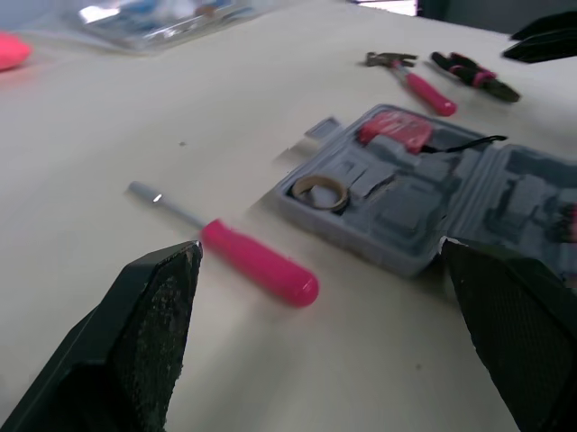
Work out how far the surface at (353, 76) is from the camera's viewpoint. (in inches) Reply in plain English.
The surface at (353, 76) lies at roughly 18.5 in from the camera.
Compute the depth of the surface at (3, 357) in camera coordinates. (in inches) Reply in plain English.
The distance from the camera to the surface at (3, 357) is 6.7 in.
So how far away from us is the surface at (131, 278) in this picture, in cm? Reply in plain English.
Along the camera's viewing axis, the surface at (131, 278) is 7.0 cm out.
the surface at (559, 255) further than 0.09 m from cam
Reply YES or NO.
YES
